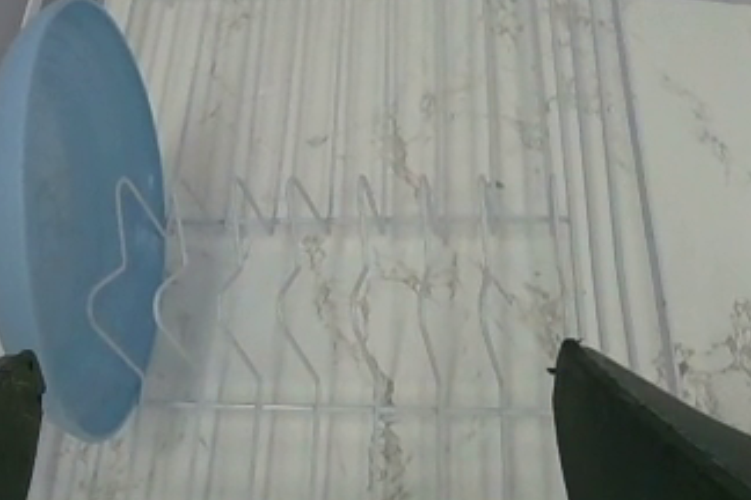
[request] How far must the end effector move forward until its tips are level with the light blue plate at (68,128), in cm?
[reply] 21.7 centimeters.
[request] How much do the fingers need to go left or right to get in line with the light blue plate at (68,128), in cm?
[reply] Left: 10.2 centimeters.
